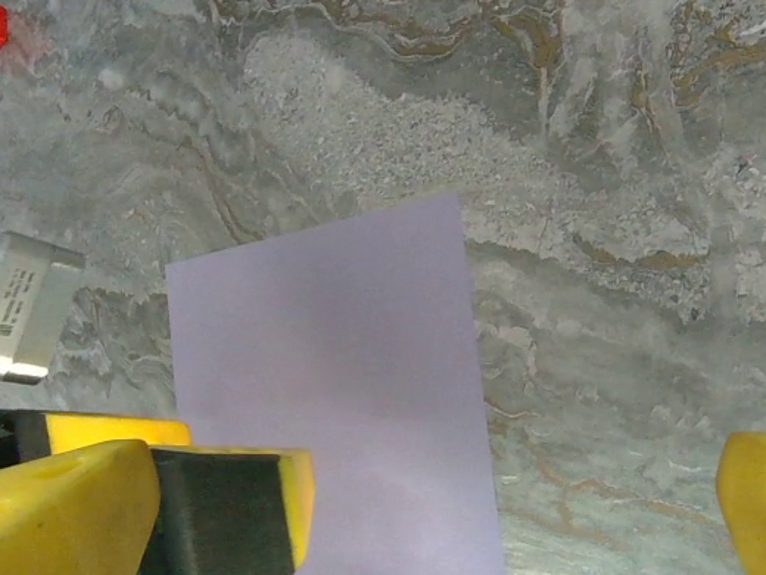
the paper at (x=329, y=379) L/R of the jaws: left
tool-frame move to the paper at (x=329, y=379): 4.5 cm to the left / 8.5 cm down / 13.0 cm forward
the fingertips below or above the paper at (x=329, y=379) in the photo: below
